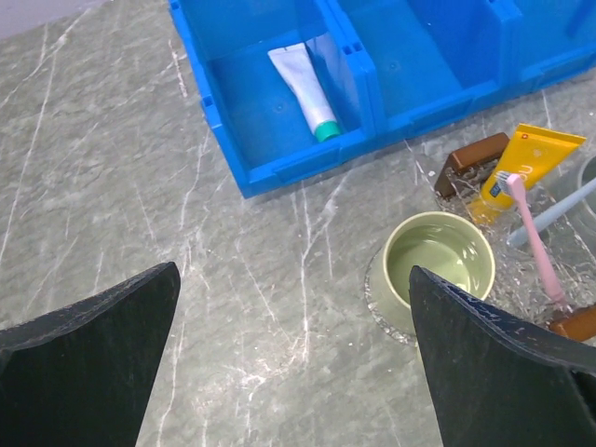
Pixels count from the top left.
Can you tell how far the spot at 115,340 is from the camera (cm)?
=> 10.3 centimeters
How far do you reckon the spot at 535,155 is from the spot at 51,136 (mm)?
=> 557 millimeters
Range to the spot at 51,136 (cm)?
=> 53.1 centimeters
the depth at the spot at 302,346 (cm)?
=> 40.2 centimeters
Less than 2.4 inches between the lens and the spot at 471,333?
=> no
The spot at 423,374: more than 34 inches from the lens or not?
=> no
